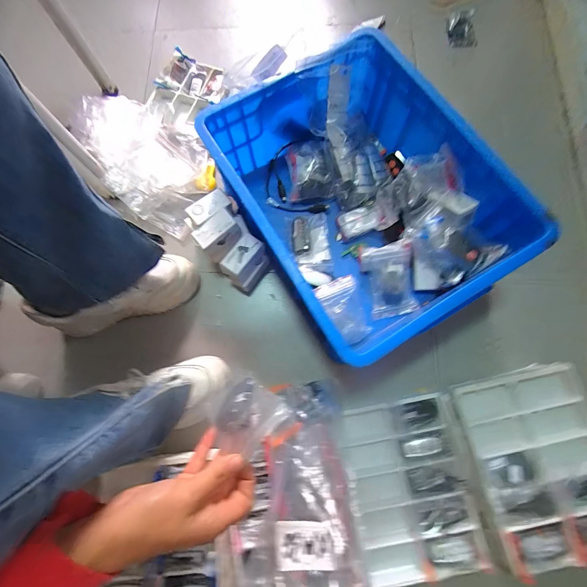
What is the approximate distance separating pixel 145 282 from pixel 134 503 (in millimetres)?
337

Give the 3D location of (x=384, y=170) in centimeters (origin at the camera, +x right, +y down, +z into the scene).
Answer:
(17.4, -23.3, 56.4)

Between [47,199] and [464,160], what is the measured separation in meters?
0.514

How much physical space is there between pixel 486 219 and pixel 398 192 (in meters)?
0.142

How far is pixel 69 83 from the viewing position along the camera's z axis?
65.9cm

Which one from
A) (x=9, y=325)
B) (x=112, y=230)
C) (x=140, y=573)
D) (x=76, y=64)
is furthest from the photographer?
(x=76, y=64)

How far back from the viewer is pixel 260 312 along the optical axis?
0.543 metres

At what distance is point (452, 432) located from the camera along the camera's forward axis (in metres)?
0.447

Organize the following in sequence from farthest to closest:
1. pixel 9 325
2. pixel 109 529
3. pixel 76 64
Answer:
pixel 76 64
pixel 9 325
pixel 109 529

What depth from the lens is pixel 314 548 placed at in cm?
30.2

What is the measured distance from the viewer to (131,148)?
0.559 m

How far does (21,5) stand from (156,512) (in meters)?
0.861

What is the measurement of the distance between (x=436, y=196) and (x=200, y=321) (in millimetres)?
448

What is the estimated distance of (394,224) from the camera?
509 mm

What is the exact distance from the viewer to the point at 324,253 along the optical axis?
1.751 ft

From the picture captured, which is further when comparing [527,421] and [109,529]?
[527,421]

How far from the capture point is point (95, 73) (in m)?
0.609

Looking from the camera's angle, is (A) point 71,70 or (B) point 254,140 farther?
(A) point 71,70

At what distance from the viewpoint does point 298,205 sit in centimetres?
56.5

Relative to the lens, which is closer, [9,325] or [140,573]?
[140,573]

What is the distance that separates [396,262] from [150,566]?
570mm

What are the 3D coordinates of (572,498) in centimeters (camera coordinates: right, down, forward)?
(37.6, 27.5, 39.9)

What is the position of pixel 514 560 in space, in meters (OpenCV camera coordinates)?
(0.286, 0.347, 0.385)
